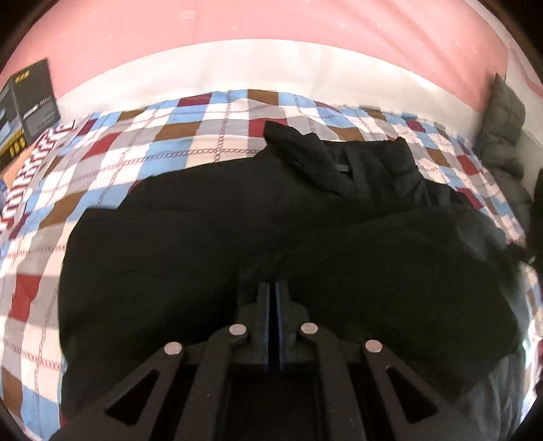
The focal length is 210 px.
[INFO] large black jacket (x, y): [237, 220]
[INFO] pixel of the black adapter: No black adapter in view.
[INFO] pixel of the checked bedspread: [176, 135]
